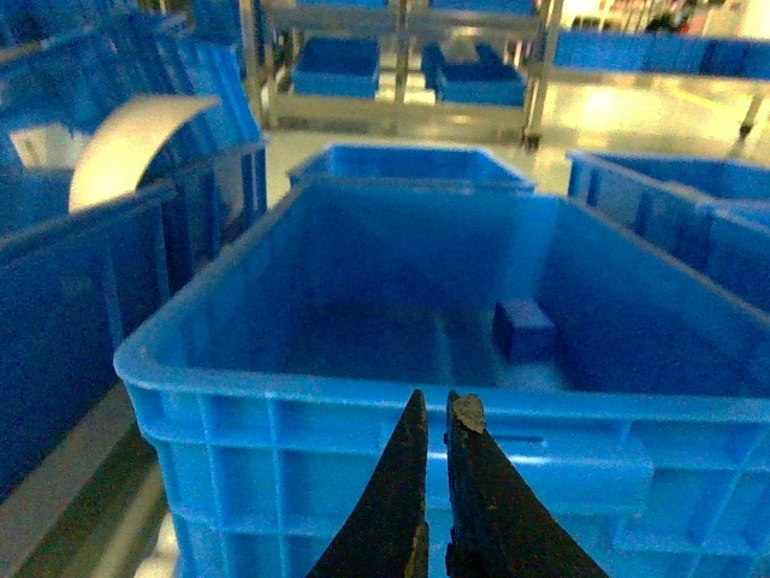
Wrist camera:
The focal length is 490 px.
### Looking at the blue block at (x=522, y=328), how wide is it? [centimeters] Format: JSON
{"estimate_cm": 6.9}

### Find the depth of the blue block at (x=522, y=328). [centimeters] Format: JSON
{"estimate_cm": 49.1}

